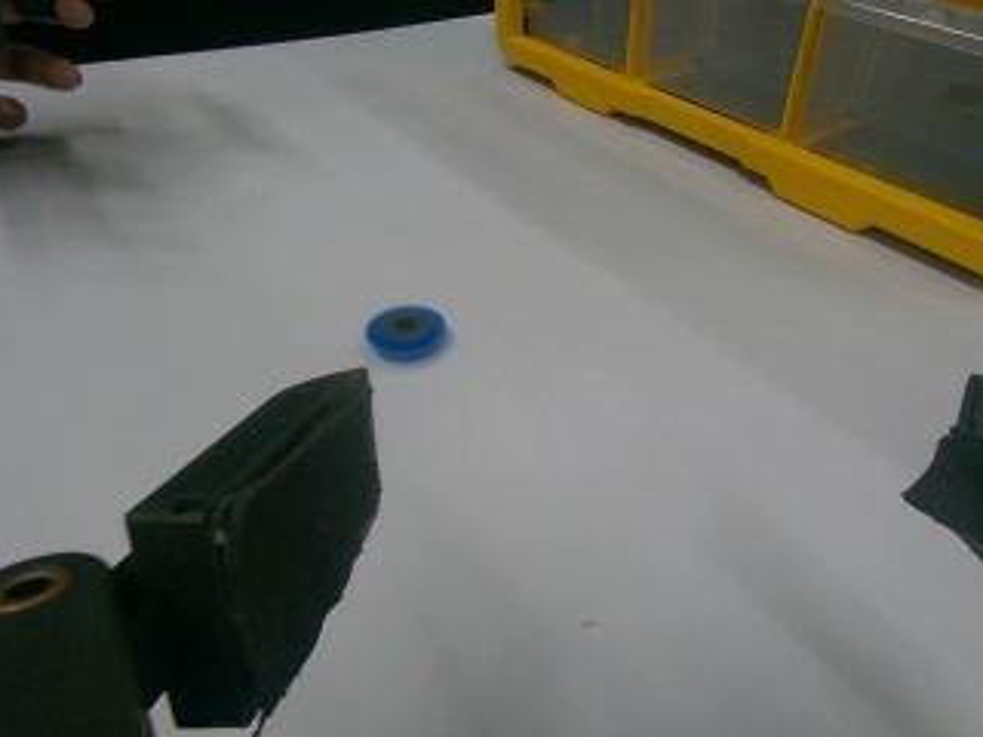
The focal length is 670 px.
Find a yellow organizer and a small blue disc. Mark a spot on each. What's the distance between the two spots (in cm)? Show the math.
Yellow organizer: pixel (907, 109), depth ≈ 30.1 cm
Small blue disc: pixel (410, 330), depth ≈ 24.6 cm
Offset across the image ≈ 23.4 cm
Depth offset = 30.1 − 24.6 = 5.5 cm
Total distance = √(offset across the image² + depth offset²) = √(23.4² + 5.5²) = 24.0 cm
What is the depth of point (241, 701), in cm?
6.4
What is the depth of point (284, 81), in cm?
46.5
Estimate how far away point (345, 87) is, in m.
0.461
